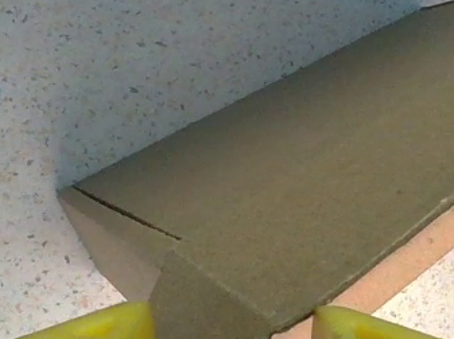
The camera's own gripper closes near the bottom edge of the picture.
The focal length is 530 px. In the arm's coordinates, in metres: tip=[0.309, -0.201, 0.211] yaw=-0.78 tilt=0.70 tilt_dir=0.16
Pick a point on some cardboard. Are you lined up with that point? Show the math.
Cardboard: pixel (247, 218)
Where the gripper would land, going straight down: (214, 322)
Error right in the image ≈ 0.023 m
Error up in the image ≈ 0.018 m
Image right, in the arm's axes = (cos(yaw), sin(yaw)) = (cos(-0.78), sin(-0.78)) = (0.711, -0.703)
Image up, in the arm's axes = (-sin(yaw), cos(yaw)) = (0.703, 0.711)
Move = error right · image right + error up · image up = 0.023 · (0.711, -0.703) + 0.018 · (0.703, 0.711) = (0.029, -0.003) m
Goal = tip + move = (0.309, -0.201) + (0.029, -0.003) = (0.338, -0.204) m
Distance to move = √(0.029² + (-0.003)²) = 0.029 m
Lined up (within 0.02 m)? 0.029 ≥ 0.02, so no
